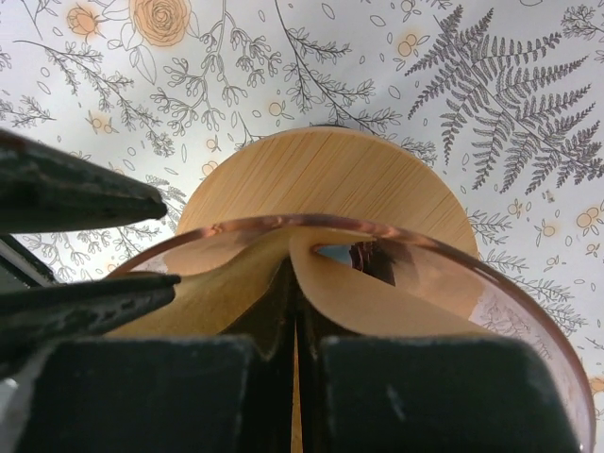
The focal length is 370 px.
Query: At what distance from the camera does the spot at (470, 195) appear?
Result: Approximately 27.1 cm.
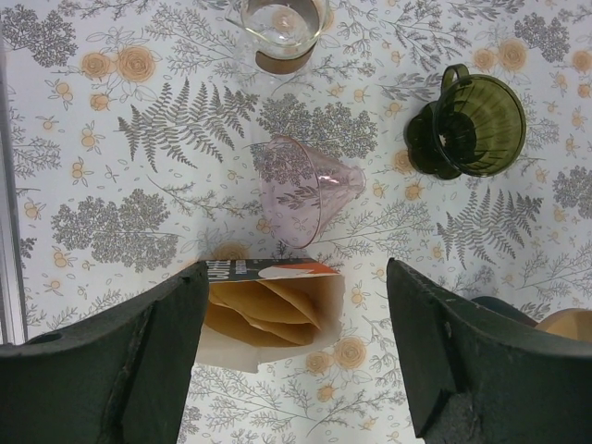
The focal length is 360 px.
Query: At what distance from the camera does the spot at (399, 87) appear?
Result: Approximately 44.4 cm.
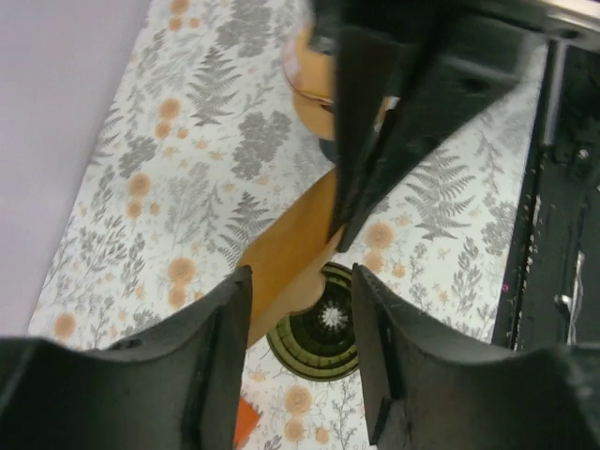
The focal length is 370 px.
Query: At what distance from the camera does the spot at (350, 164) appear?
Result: Approximately 14.0 cm.
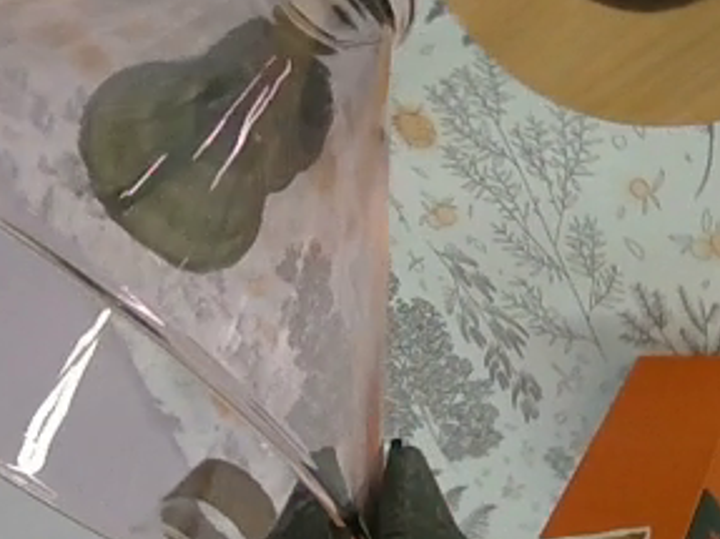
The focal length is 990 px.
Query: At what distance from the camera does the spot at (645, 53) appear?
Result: Approximately 23.7 cm.
